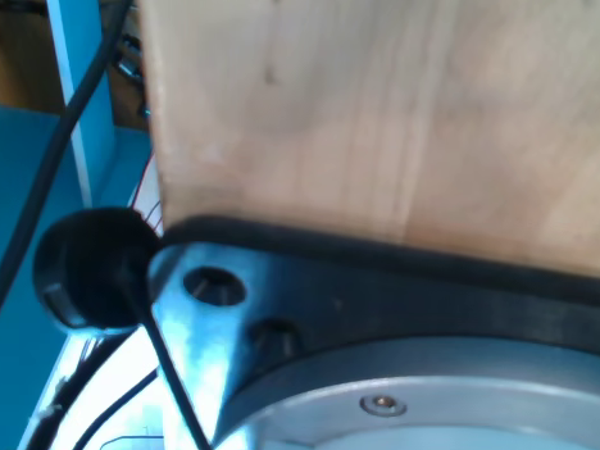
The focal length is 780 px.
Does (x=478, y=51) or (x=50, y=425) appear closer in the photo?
(x=478, y=51)

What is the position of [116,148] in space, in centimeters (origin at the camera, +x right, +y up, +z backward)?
(-27.8, 11.7, -119.0)

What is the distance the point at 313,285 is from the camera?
0.142m

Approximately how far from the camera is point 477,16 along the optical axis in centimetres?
10.3

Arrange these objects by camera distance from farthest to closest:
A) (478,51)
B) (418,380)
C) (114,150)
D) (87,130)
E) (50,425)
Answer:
(114,150) → (87,130) → (50,425) → (418,380) → (478,51)

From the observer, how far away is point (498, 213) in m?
0.128

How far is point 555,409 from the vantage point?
13.8 centimetres

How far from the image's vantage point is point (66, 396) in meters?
0.226

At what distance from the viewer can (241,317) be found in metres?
0.152

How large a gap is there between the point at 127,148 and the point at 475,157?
1113mm

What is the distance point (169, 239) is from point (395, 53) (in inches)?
2.23

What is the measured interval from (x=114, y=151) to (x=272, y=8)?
44.01 inches

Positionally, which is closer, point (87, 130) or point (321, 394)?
point (321, 394)

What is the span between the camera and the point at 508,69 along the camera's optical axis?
0.108 m

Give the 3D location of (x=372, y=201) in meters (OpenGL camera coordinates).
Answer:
(0.012, 0.004, -0.131)

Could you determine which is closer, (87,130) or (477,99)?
(477,99)

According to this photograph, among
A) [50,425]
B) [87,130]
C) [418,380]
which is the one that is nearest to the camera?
[418,380]

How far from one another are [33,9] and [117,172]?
0.829 ft

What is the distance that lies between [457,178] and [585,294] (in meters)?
0.033

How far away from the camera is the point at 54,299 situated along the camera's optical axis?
15.2 cm

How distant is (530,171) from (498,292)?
25 millimetres

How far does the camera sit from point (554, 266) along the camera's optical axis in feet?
0.445

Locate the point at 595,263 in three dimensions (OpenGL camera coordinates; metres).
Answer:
(0.051, -0.007, -0.133)
